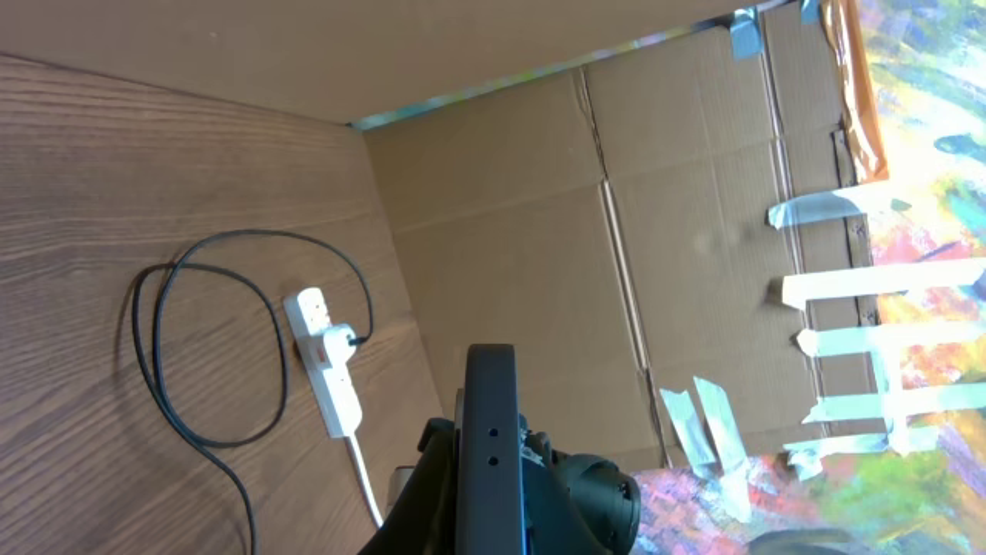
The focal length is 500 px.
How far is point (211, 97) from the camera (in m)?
0.603
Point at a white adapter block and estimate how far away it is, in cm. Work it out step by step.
Pixel: (324, 339)
Opposite edges: (308, 288), (357, 426)
Size in pixels = √((357 - 308)² + (426 - 288)²) = 146 px
True size ≈ 20.6 cm
Depth = focal length × true size / size in pixels = 500 × 20.6 / 146 = 70.5 cm
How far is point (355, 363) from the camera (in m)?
0.788
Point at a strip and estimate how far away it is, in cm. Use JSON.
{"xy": [868, 199], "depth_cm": 86.6}
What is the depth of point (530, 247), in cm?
97.6
